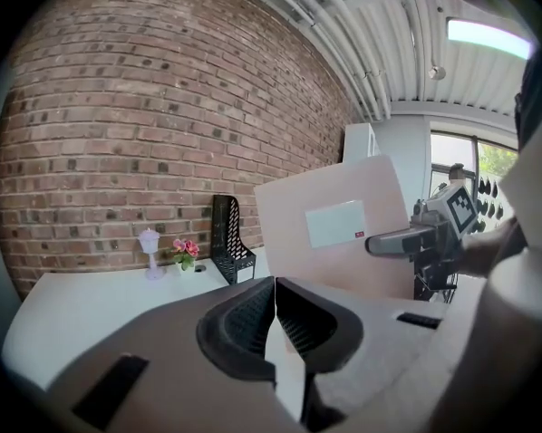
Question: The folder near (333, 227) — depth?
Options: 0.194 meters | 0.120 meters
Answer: 0.194 meters

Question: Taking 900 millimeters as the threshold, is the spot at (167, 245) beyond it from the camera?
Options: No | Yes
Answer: No

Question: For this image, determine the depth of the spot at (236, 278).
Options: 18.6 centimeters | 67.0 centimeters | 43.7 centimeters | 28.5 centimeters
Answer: 43.7 centimeters

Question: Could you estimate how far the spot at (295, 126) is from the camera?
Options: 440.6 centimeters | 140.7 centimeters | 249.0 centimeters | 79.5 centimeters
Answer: 79.5 centimeters

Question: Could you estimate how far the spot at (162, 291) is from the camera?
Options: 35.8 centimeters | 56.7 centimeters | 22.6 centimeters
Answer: 35.8 centimeters

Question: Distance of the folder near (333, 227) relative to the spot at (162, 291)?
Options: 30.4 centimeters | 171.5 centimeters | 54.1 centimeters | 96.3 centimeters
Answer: 54.1 centimeters

